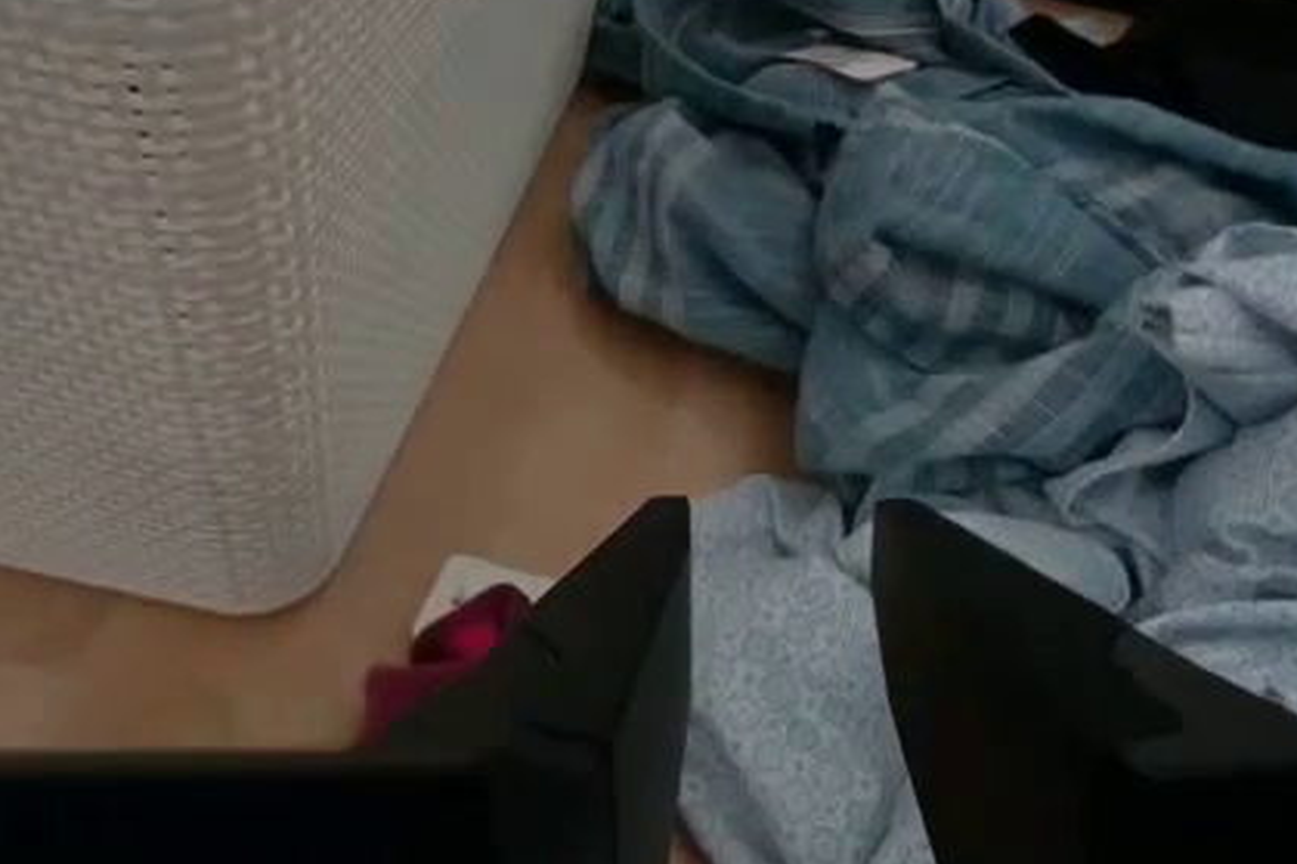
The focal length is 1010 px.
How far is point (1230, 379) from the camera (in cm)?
23.3
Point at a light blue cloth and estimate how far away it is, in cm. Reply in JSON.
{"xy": [1289, 410], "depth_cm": 23.5}
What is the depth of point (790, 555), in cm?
26.7
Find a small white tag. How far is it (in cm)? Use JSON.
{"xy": [849, 63], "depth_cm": 39.4}
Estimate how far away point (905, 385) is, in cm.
28.6
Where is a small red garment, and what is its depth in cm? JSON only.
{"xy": [434, 642], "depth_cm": 23.3}
